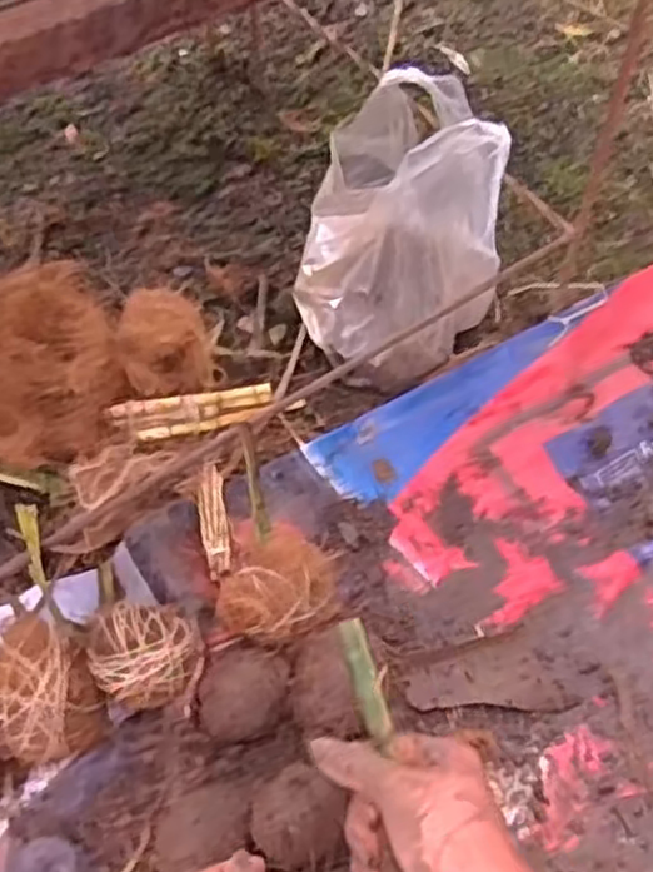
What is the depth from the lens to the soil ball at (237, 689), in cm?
65.2
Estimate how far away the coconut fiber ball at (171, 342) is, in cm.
83.8
